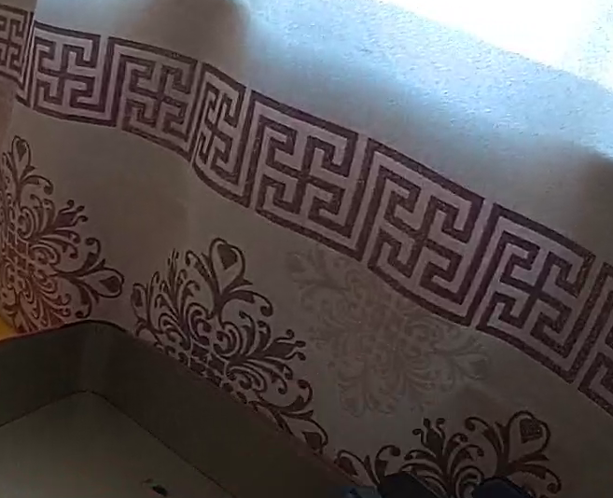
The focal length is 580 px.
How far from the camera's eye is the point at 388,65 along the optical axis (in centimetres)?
20.4

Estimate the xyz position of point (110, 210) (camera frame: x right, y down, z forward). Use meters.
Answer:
(-0.107, -0.023, 0.305)

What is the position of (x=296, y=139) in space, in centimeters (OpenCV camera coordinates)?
(-0.3, -4.3, 22.5)

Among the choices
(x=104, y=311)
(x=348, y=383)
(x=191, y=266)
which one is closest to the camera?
(x=348, y=383)

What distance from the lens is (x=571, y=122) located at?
0.19m

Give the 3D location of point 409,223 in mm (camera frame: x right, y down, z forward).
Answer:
(39, -10, 217)

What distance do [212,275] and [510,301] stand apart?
0.449ft

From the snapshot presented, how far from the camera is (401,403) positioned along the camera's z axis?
24.3 cm

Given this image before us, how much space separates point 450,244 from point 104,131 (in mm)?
186

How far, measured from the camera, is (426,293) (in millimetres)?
221

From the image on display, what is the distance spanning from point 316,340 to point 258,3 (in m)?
0.15

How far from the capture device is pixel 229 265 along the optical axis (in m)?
0.26

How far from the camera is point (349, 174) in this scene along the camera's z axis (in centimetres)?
22.4

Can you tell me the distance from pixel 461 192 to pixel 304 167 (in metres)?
0.06

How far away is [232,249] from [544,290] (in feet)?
0.45

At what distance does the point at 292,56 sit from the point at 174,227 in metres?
0.12

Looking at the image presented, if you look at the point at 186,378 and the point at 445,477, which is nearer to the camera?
the point at 445,477

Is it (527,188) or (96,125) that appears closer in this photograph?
(527,188)

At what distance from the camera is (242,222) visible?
249 millimetres

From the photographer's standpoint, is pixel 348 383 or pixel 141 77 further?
pixel 141 77

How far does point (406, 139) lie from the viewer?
20.9 cm

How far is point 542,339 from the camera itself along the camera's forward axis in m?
0.22

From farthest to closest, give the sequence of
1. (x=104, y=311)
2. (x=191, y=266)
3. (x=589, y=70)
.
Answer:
(x=104, y=311) → (x=191, y=266) → (x=589, y=70)
